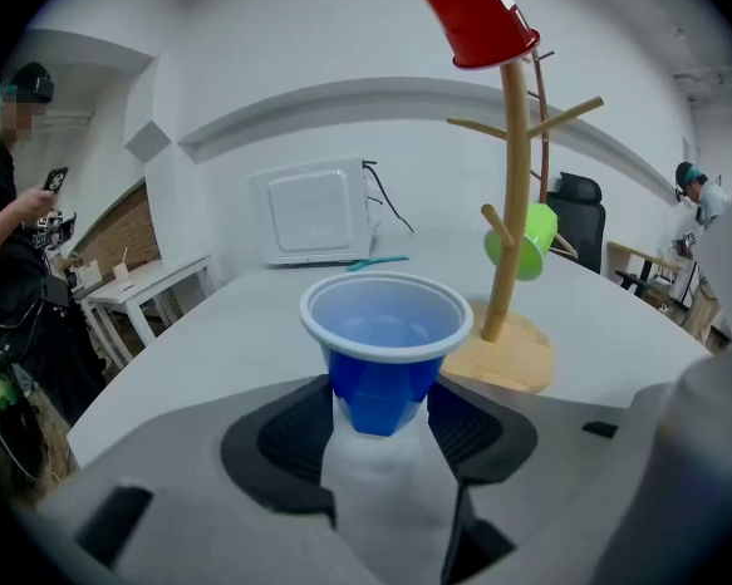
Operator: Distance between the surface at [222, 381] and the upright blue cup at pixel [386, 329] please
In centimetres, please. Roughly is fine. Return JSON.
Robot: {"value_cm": 20}
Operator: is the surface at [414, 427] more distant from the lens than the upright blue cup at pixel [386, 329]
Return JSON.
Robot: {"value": true}
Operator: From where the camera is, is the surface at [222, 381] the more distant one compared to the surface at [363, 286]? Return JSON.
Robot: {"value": true}
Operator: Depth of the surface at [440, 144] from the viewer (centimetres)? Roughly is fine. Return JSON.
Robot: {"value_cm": 76}
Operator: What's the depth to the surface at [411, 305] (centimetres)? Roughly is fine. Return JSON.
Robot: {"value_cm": 10}
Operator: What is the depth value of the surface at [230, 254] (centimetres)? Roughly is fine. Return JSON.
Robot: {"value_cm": 113}
